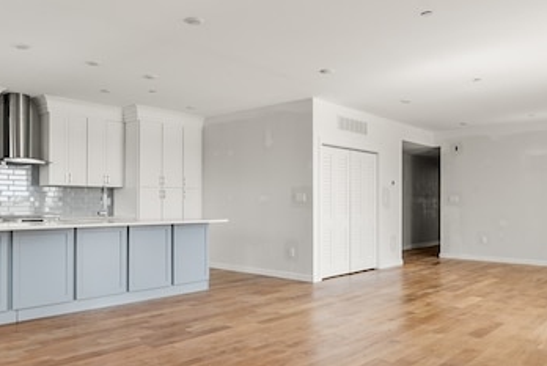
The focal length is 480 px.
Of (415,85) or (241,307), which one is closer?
(241,307)

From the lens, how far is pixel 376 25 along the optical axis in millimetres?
4420

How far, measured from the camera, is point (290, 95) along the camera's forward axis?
23.3ft

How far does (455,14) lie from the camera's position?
13.9 ft

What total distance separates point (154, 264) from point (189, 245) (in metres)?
0.59

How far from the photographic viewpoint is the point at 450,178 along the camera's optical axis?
10.9 meters

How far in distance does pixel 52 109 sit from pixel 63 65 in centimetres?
183

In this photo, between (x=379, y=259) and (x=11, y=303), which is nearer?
(x=11, y=303)

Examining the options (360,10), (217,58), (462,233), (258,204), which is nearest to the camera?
(360,10)

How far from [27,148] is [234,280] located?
11.8 ft

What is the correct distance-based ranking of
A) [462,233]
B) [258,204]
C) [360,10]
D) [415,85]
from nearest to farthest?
[360,10] → [415,85] → [258,204] → [462,233]

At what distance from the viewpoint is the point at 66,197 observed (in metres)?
7.31

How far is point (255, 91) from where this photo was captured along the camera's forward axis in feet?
22.4

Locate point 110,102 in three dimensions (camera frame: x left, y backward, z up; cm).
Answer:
(258, -736, 126)

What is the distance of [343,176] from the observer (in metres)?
8.03

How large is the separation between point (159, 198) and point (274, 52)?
3872mm

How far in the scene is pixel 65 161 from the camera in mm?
7014

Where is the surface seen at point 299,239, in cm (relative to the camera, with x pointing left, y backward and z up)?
(-35, -731, -86)

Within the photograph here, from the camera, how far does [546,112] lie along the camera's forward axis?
8988 millimetres

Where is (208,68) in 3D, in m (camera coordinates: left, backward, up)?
(0.78, -5.58, 1.32)

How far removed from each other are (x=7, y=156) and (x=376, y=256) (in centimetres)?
633

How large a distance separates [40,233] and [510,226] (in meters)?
8.92

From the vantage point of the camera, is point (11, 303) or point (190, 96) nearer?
point (11, 303)
